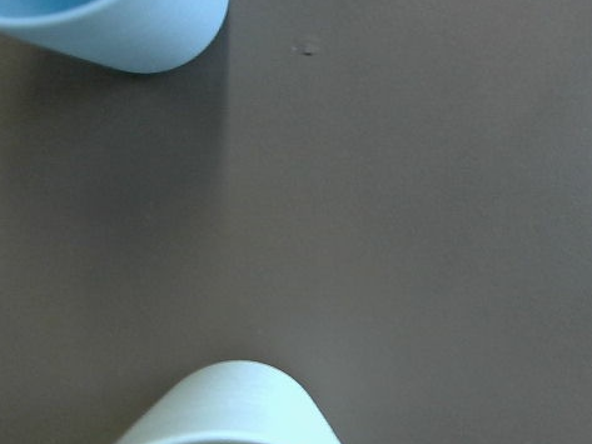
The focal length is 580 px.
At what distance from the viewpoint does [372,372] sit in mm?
198

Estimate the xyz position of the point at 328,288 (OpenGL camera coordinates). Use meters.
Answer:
(0.011, -0.023, -0.199)

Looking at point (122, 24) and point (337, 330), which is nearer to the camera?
point (122, 24)

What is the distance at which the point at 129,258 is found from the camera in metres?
0.204

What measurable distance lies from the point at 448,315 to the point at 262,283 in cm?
6.5

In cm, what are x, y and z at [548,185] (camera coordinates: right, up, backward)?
(8.7, 1.2, -19.4)

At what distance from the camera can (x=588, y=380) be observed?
0.193 meters

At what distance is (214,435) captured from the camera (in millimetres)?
138

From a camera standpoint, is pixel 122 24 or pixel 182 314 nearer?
pixel 122 24

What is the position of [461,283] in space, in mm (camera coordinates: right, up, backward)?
(57, -21, -196)

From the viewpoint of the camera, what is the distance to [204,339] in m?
0.202

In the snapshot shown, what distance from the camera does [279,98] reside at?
0.656ft

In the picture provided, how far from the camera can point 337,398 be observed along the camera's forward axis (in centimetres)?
19.9

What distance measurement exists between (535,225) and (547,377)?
5.2 centimetres

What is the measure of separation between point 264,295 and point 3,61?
12.2 cm

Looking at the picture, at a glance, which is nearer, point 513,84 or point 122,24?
point 122,24

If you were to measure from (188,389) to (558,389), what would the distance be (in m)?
0.124

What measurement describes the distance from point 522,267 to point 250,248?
0.307 feet

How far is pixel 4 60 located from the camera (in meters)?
0.206

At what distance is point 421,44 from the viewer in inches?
7.74

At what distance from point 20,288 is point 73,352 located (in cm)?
2.9
